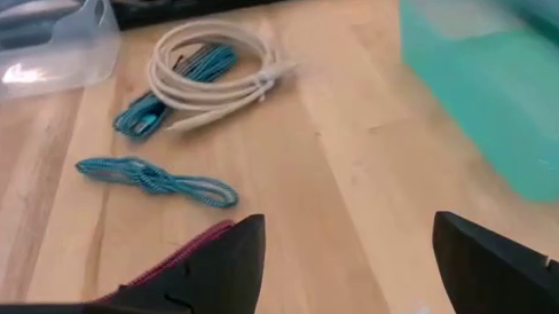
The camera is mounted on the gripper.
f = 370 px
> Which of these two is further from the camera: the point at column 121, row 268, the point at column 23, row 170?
point at column 23, row 170
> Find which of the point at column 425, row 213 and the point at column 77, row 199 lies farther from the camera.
point at column 77, row 199
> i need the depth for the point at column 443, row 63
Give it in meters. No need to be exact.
0.32
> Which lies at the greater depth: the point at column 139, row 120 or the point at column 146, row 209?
point at column 139, row 120
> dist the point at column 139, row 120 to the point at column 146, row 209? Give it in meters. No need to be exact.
0.11
